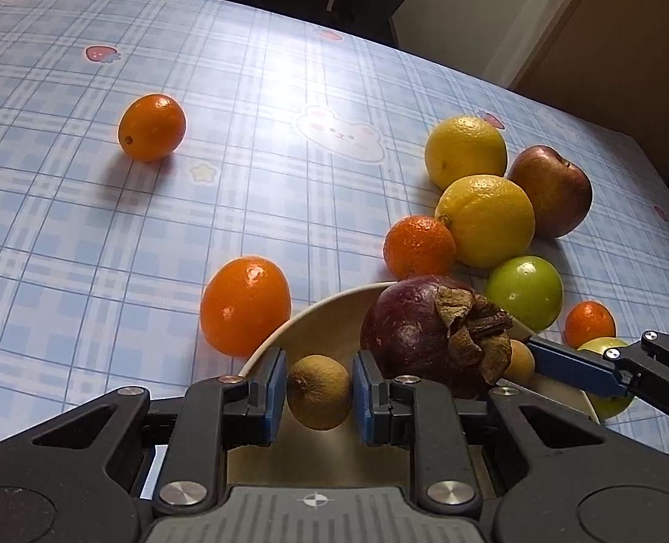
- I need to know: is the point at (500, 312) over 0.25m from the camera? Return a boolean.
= False
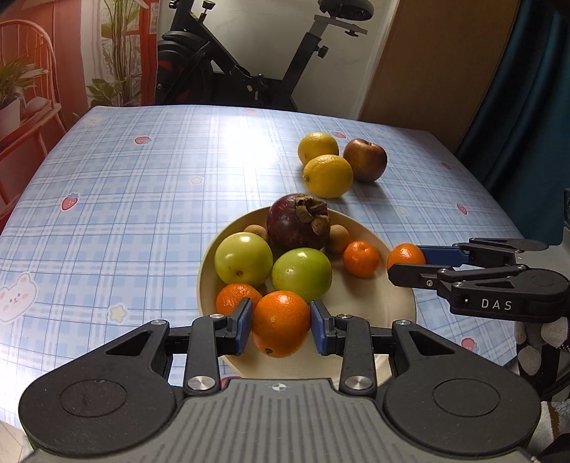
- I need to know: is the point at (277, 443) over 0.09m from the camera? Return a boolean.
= False
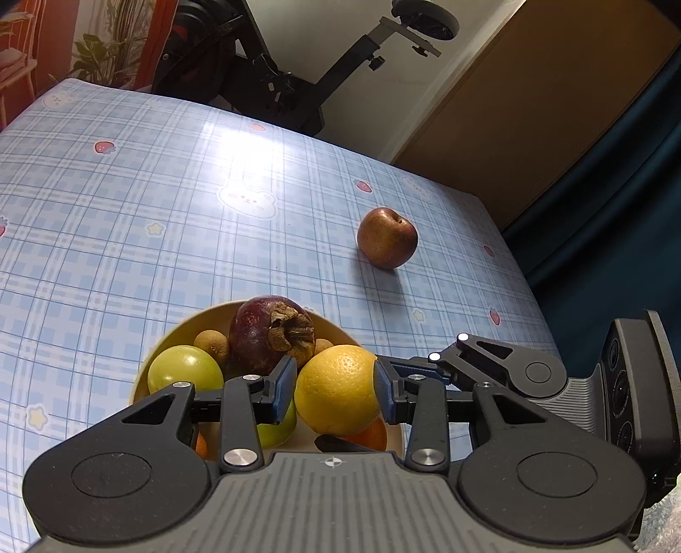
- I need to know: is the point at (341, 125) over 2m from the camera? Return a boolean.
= False
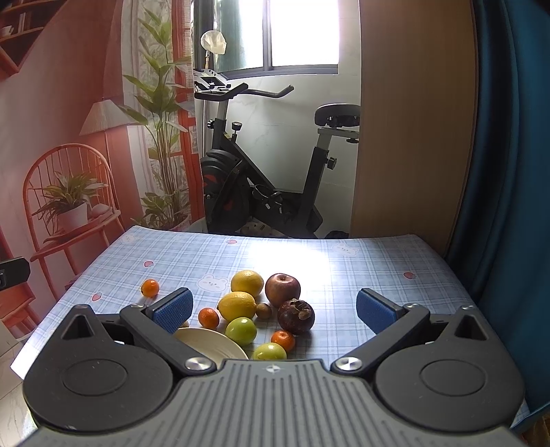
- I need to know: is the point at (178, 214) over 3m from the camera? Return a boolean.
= False
